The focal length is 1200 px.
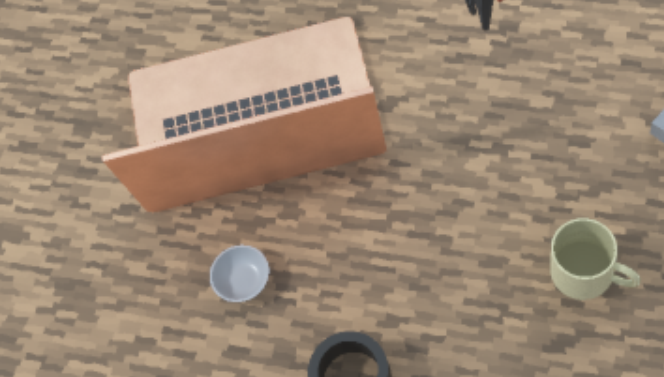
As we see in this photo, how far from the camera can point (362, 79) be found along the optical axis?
5.710ft

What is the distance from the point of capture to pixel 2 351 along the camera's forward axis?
5.437ft

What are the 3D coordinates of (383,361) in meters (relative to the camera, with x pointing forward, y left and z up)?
(1.523, -0.065, -0.215)

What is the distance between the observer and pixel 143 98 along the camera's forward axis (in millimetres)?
1781

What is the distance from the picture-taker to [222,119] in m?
1.75

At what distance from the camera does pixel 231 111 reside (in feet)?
5.74

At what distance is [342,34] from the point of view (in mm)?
1778

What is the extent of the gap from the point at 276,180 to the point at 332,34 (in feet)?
0.80

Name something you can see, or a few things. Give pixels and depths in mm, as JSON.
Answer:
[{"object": "bowl", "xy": [239, 272], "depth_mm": 1650}, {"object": "mug", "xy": [586, 259], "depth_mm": 1585}]

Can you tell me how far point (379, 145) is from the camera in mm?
1664

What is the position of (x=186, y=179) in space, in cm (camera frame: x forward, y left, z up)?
(162.1, 19.4, 1.3)

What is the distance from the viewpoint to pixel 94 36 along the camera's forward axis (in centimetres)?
185.6
